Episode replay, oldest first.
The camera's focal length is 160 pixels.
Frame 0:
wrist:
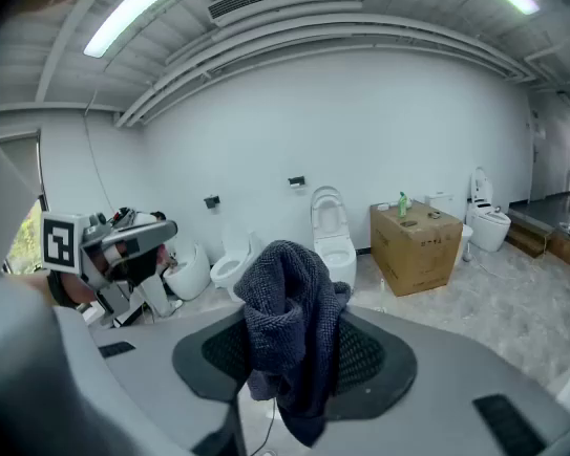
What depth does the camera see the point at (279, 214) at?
6.2 ft
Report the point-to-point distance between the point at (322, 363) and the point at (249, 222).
6.5 ft
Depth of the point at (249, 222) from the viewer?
6.6 ft
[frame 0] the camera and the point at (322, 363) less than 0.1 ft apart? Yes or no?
No
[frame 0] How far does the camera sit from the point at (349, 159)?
5.0 ft
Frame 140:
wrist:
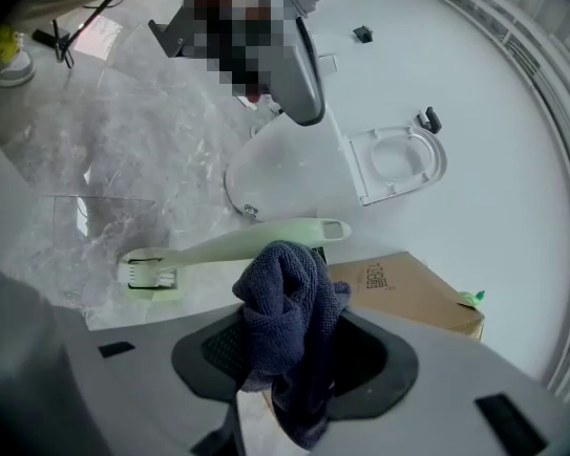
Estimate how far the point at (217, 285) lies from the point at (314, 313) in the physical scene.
1.5 ft
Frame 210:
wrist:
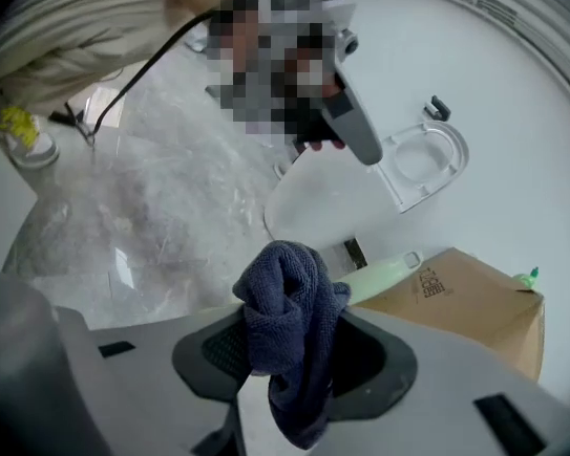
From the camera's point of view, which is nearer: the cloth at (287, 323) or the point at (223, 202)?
The cloth at (287, 323)
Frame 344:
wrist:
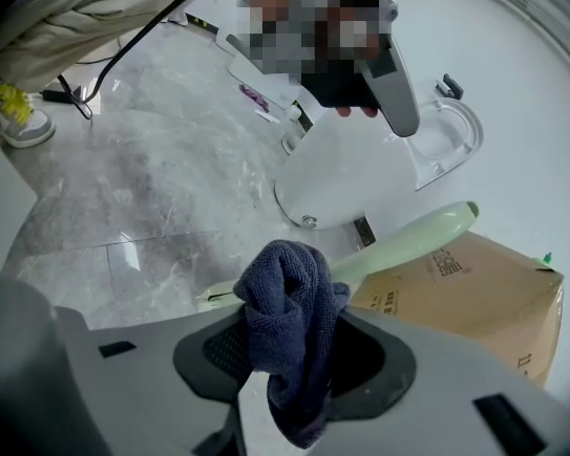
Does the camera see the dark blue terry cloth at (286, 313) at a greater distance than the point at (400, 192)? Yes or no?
No
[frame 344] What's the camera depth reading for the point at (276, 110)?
3.3 ft
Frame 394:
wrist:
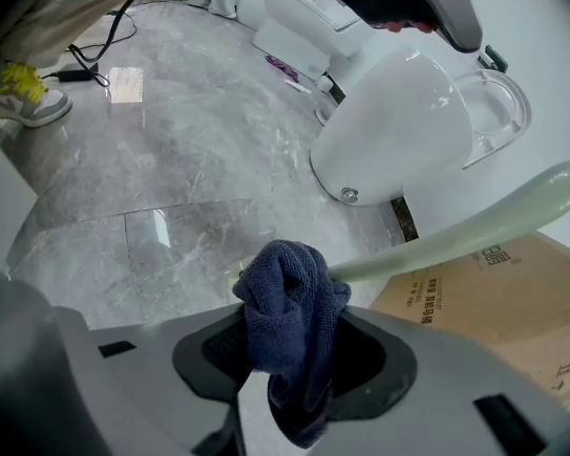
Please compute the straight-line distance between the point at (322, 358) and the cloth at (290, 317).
0.1 ft
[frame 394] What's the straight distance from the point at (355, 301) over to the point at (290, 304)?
1.4 ft
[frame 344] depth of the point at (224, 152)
1.6 ft
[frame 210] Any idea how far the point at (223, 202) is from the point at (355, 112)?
1.6 ft
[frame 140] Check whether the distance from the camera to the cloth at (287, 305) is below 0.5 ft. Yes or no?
Yes
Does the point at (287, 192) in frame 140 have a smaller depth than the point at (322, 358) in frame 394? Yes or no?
No
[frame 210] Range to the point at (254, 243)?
1.7 ft
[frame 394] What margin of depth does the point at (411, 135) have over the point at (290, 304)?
0.6 ft
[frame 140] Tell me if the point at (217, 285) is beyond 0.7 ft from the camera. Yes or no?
Yes
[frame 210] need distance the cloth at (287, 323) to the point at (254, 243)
1.6 ft
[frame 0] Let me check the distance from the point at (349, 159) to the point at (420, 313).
5.2 ft
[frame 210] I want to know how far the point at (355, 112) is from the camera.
0.3 ft
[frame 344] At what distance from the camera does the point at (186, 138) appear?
1.3 ft
